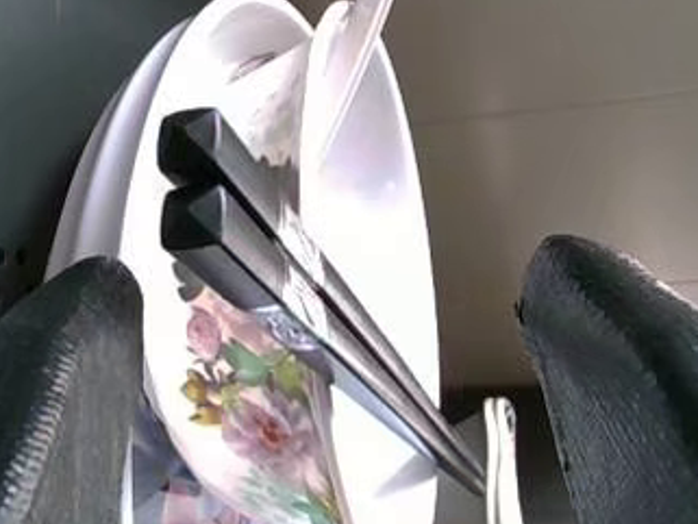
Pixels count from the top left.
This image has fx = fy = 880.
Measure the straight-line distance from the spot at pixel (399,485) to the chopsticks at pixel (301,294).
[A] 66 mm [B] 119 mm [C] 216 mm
B
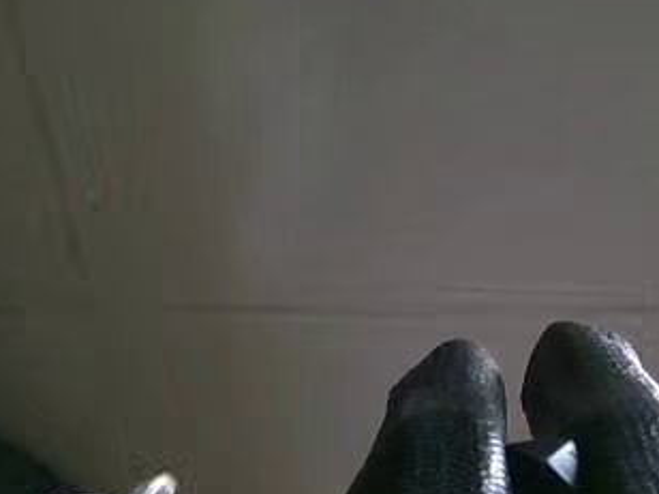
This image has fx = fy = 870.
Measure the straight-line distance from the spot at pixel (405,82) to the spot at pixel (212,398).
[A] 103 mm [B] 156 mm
B
